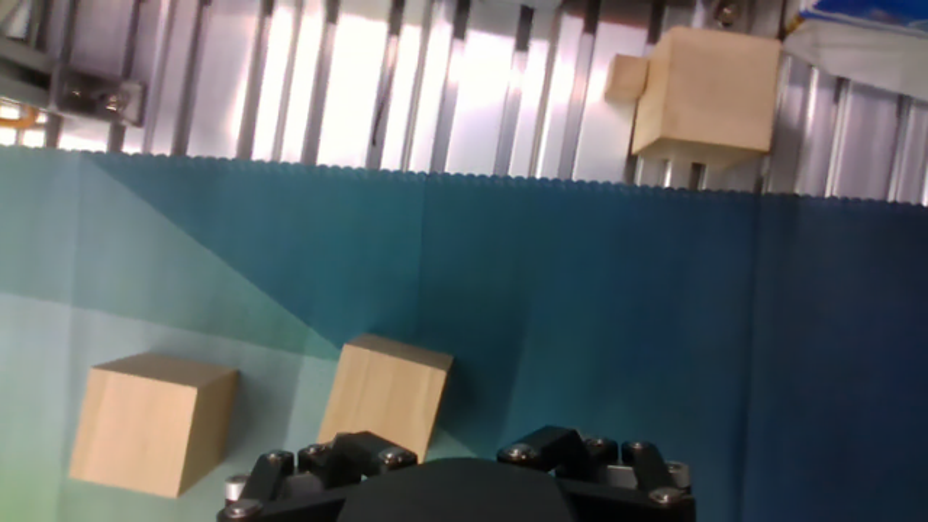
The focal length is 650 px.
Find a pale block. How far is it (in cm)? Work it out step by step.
Pixel: (706, 103)
Edge pixels: (698, 161), (717, 31)
Span in pixels = sqrt((717 - 698)^2 + (161 - 31)^2) = 131 px
Actual span ≈ 7.3 cm
Depth = focal length * actual span / span in pixels = 650 * 7.3 / 131 = 36.2 cm
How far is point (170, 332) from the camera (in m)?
0.407
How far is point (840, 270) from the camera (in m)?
0.407
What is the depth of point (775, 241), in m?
0.407
